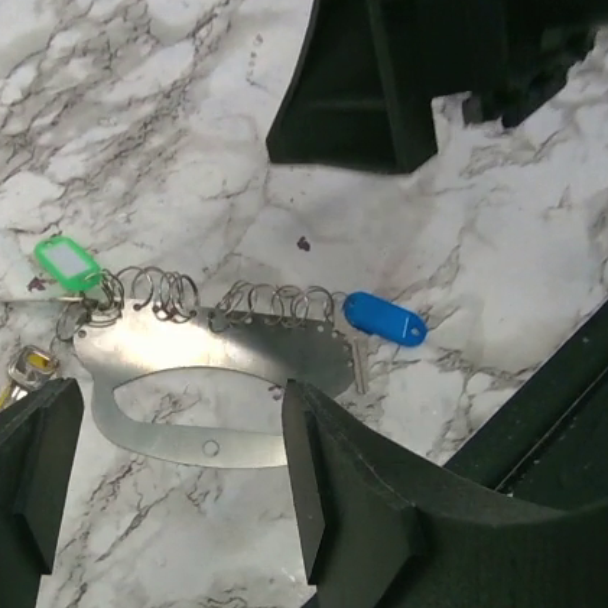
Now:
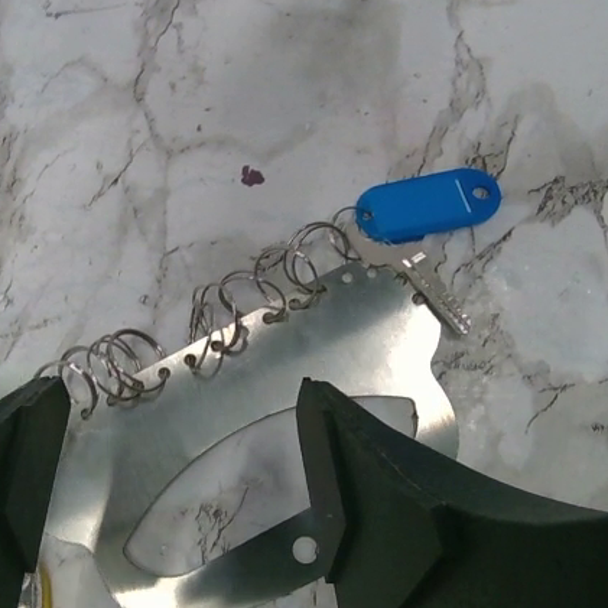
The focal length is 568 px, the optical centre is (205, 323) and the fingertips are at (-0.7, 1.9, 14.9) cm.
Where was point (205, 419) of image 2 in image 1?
[199, 351]
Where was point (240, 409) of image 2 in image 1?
[221, 357]
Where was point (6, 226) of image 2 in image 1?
[151, 178]
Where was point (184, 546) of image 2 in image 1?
[146, 408]
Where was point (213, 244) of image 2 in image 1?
[260, 265]
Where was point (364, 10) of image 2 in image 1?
[418, 199]
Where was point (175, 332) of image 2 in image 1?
[212, 296]
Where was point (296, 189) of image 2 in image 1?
[322, 266]
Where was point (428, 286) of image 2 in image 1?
[358, 360]
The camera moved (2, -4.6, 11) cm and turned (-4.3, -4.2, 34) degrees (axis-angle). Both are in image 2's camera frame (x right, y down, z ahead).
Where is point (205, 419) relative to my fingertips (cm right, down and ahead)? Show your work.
Match in image 1: (199, 351)
Lens distortion: small
With the camera's turn undone = (199, 351) rotated by (4.3, 4.2, -34) degrees = (243, 297)
Disparity in y = 297 - 419 = -122 px
Pixels from centre = 297 - 323 = -26 px
Depth = (focal length · move down - pixels from centre · move ahead) / disparity = (568 · (-4.6) - (-26) · 11) / (-122) = (-2612.8 - (-286)) / (-122) = -2326.8 / (-122) = 19.1 cm
Right of the camera = (x - centre x) · depth / focal length = (205 - 205) · 19.1 / 568 = 0.0 cm
Down from the camera = (y - centre y) · depth / focal length = (419 - 323) · 19.1 / 568 = 3.2 cm
Offset = (right, down, depth) - fingertips = (0.0, 3.2, 19.1) - (-0.7, 1.9, 14.9) = (0.7, 1.3, 4.2) cm
Is that point where the fingertips would close? no
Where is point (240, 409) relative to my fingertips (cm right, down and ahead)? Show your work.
Match in image 1: (221, 357)
Lens distortion: small
With the camera's turn undone = (221, 357) rotated by (4.3, 4.2, -34) degrees = (264, 290)
Disparity in y = 290 - 409 = -119 px
Pixels from centre = 290 - 323 = -33 px
Depth = (focal length · move down - pixels from centre · move ahead) / disparity = (568 · (-4.6) - (-33) · 11) / (-119) = (-2612.8 - (-363)) / (-119) = -2249.8 / (-119) = 18.9 cm
Right of the camera = (x - centre x) · depth / focal length = (240 - 205) · 18.9 / 568 = 1.2 cm
Down from the camera = (y - centre y) · depth / focal length = (409 - 323) · 18.9 / 568 = 2.9 cm
Offset = (right, down, depth) - fingertips = (1.2, 2.9, 18.9) - (-0.7, 1.9, 14.9) = (1.9, 1.0, 4.0) cm
Is that point where the fingertips would close? no
